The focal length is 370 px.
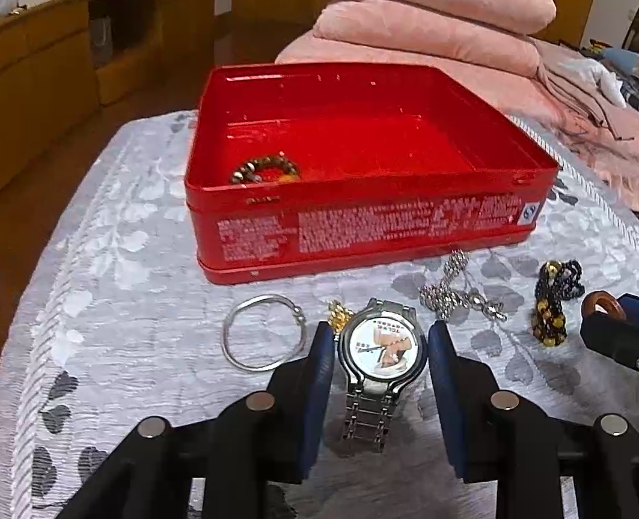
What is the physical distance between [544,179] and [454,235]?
75 mm

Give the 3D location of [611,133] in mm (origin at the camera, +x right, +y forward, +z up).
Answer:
(710, 661, 308)

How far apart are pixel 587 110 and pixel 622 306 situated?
842mm

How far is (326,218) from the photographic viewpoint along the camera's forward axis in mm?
200

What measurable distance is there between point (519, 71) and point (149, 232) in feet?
3.272

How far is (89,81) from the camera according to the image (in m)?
1.358

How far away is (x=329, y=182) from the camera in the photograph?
18.4 cm

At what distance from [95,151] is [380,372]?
5.128 ft

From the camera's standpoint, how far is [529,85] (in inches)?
30.70

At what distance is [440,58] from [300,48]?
0.369 m

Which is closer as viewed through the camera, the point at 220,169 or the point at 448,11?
the point at 220,169

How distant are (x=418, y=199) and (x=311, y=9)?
12.485 feet

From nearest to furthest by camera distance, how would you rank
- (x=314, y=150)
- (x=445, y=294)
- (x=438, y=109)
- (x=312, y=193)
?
(x=312, y=193)
(x=445, y=294)
(x=314, y=150)
(x=438, y=109)

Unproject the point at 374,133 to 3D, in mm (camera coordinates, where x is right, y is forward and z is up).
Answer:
(56, 373, 133)

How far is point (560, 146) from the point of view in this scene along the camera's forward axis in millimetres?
391

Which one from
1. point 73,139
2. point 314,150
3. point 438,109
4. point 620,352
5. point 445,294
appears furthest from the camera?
point 73,139

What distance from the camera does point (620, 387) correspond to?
16.2 cm

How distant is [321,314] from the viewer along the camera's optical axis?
0.210m

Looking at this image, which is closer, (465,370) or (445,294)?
(465,370)

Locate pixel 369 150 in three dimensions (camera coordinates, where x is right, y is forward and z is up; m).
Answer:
(0.048, 0.348, 0.106)

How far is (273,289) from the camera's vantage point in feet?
0.724

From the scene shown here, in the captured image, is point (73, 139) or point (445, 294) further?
point (73, 139)

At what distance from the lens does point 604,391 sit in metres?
0.163
